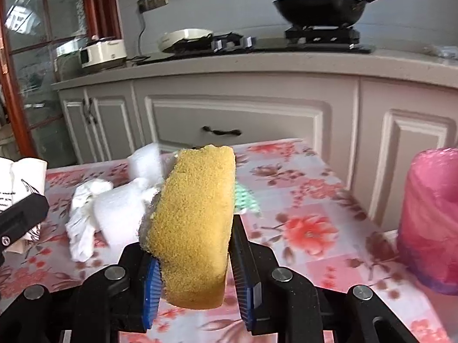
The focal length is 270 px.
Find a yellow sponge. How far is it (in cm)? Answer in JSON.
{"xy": [189, 232], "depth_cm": 8.8}
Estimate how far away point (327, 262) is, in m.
0.26
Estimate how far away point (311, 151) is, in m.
0.53
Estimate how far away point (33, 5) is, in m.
1.28
